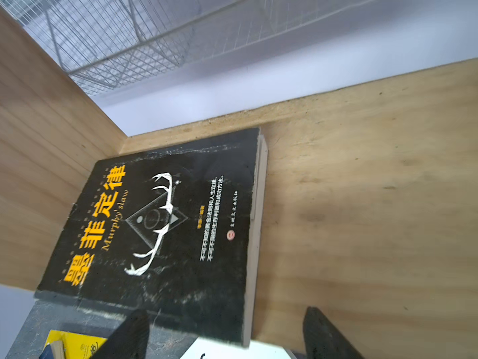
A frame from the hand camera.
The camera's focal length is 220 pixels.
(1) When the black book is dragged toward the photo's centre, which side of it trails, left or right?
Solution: left
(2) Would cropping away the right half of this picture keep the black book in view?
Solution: yes
